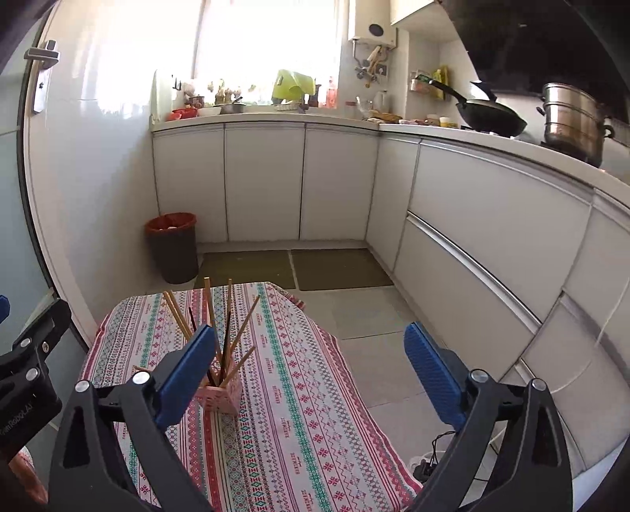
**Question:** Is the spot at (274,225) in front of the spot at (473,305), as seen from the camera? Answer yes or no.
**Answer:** No.

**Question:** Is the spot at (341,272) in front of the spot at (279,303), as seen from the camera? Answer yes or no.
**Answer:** No.

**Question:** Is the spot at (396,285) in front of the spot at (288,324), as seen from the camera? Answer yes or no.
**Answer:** No.

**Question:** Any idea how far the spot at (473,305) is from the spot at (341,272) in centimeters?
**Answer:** 75.3 cm.

